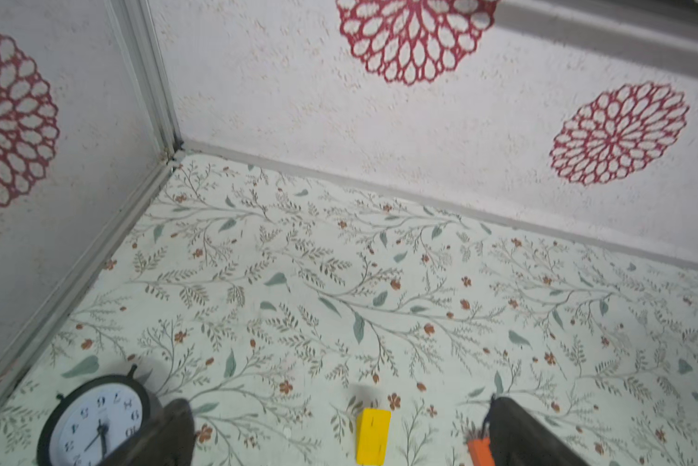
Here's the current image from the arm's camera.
Operator: Suppose something hits the black alarm clock on the side next to the yellow block at (x=372, y=434). Does the black alarm clock move left or right in the image?
Robot: left
Operator: If someone wants to set a spoon beside the black alarm clock on the side opposite the gripper, which side, right or left, in the camera's view should they use?
Robot: left
